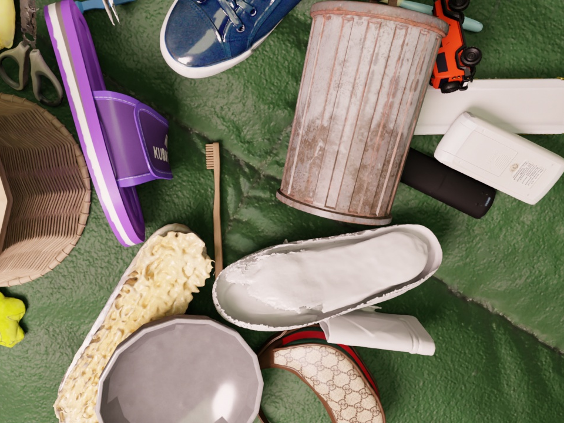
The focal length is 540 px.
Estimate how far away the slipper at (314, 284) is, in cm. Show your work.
Edges: (213, 301), (442, 255)
True size across the view ≈ 25.8 cm
Size in the image = √((442 − 213)² + (301 − 255)²) = 234 px
Distance from the camera = focal length × true size ÷ size in the image = 540 × 25.8 ÷ 234 = 59.5 cm
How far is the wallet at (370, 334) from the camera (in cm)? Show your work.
Edges: (319, 325), (433, 340)
True size across the view ≈ 12.7 cm
Size in the image = √((433 − 319)² + (340 − 325)²) = 115 px
Distance from the camera = focal length × true size ÷ size in the image = 540 × 12.7 ÷ 115 = 59.6 cm
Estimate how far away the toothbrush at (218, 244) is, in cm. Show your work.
Edges: (212, 143), (216, 277)
True size across the view ≈ 15.5 cm
Size in the image = √((216 − 212)² + (277 − 143)²) = 134 px
Distance from the camera = focal length × true size ÷ size in the image = 540 × 15.5 ÷ 134 = 62.5 cm
